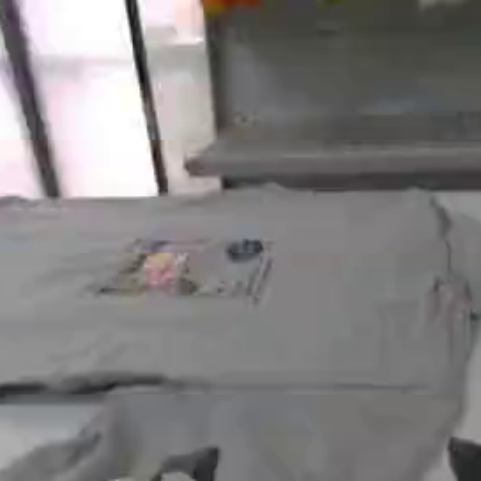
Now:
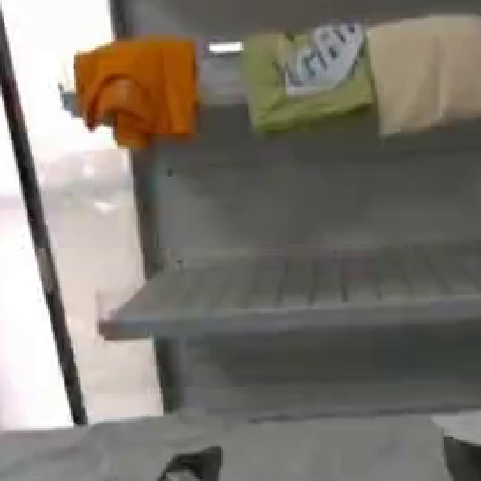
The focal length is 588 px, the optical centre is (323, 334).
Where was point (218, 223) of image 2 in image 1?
[280, 87]
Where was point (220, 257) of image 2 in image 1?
[280, 117]
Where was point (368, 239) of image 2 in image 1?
[410, 106]
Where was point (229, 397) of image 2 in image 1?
hidden
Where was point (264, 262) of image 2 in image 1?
[318, 122]
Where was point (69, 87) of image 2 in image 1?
out of view
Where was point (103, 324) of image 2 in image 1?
[190, 163]
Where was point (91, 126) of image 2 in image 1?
out of view
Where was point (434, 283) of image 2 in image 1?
[460, 140]
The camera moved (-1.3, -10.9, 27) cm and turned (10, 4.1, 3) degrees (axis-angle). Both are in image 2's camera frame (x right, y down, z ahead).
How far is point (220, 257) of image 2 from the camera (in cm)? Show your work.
In image 1: (280, 117)
Lens distortion: small
Without the rotation = (280, 117) rotated by (-10, -4.1, -3) degrees = (232, 230)
Disparity in y = 230 − 257 = -27 px
Pixels from centre = 230 − 334 = -104 px
Depth = (focal length × move down − pixels from centre × move ahead) / disparity = (588 × (-10.9) − (-104) × 27) / (-27) = (-6409.2 − (-2808)) / (-27) = -3601.2 / (-27) = 133.4 cm
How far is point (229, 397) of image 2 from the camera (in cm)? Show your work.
In image 1: hidden, so can't triangulate
Estimated depth ≈ 140.9 cm
